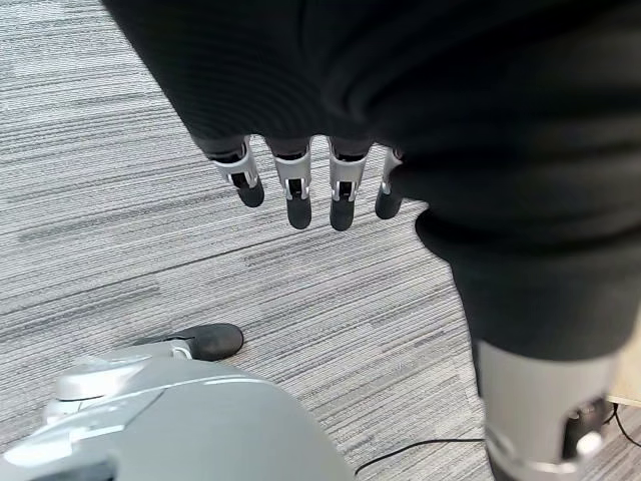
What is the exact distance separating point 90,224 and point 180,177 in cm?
16.1

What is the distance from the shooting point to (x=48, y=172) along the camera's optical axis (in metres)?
0.497

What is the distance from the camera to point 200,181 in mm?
572

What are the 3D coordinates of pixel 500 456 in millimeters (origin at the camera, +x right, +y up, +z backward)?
(57, -64, -102)

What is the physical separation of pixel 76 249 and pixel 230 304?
0.836 feet

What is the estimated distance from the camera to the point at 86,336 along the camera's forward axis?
1.593 feet

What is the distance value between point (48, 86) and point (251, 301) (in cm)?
49.5

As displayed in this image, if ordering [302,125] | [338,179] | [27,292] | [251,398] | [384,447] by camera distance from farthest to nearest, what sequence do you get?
1. [384,447]
2. [27,292]
3. [251,398]
4. [338,179]
5. [302,125]

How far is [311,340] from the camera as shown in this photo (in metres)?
0.571

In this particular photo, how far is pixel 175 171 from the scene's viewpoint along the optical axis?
1.837ft

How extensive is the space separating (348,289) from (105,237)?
1.392ft

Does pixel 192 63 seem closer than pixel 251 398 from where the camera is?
Yes

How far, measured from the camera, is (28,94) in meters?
0.501

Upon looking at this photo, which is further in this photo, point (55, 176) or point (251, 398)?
point (55, 176)

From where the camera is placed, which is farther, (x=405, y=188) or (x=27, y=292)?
(x=27, y=292)

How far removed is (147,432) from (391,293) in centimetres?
52.6

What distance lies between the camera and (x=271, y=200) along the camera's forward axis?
1.956 ft

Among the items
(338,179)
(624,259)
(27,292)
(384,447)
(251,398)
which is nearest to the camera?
(624,259)

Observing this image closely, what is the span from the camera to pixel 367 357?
1.977ft

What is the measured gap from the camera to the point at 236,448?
0.151 m

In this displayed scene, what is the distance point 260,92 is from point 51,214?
0.591 meters

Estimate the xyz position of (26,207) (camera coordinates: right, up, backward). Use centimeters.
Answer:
(-46.8, 8.3, -48.1)

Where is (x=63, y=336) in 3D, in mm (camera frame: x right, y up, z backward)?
(-403, -116, -476)
